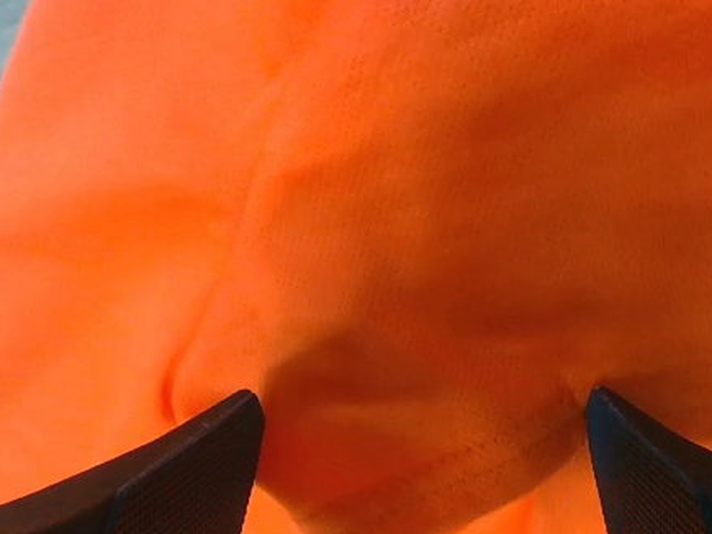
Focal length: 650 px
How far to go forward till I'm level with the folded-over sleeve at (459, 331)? Around 6 millimetres.
